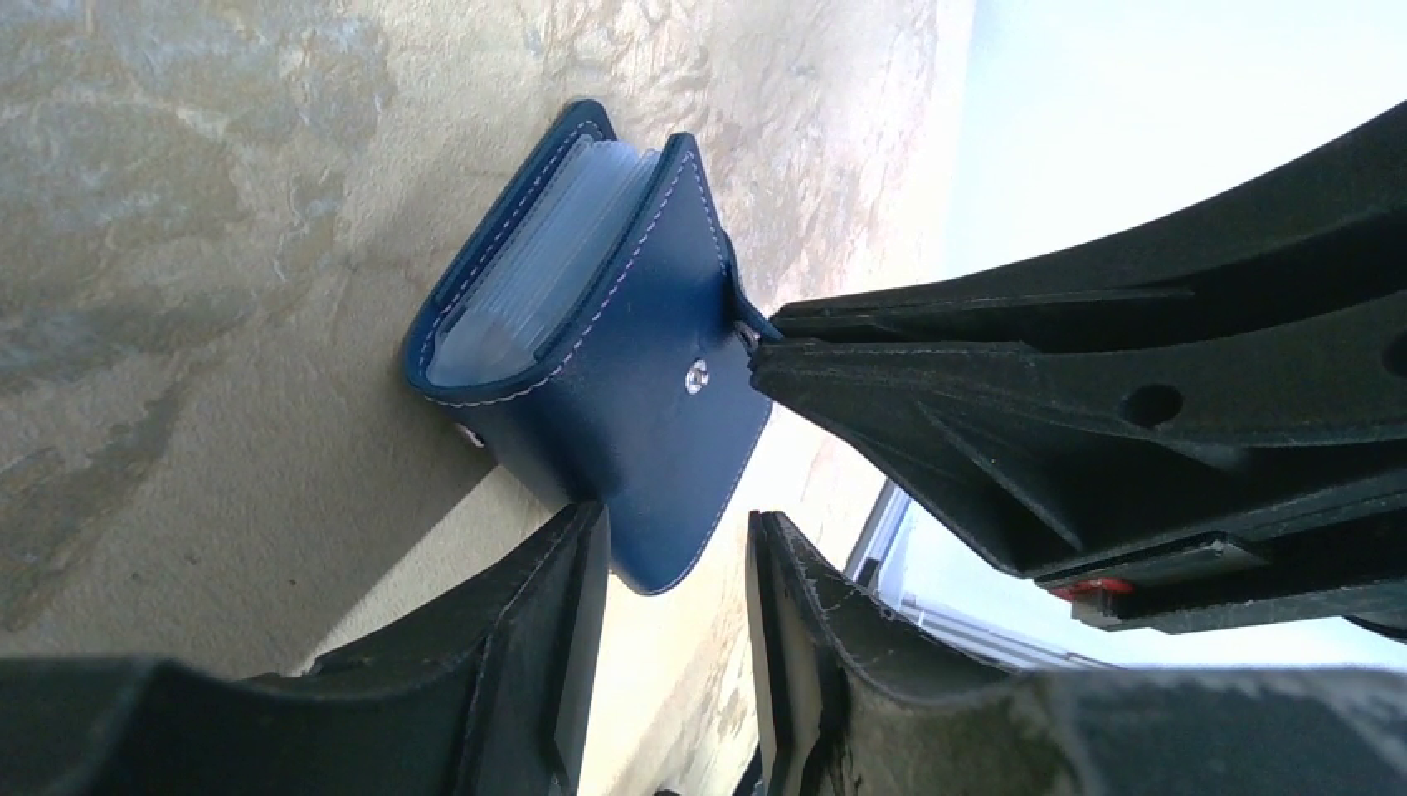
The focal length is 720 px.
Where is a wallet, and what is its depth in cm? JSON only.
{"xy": [588, 327], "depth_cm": 12.4}
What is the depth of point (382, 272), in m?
0.12
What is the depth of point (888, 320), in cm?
15.8
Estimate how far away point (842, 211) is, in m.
0.34
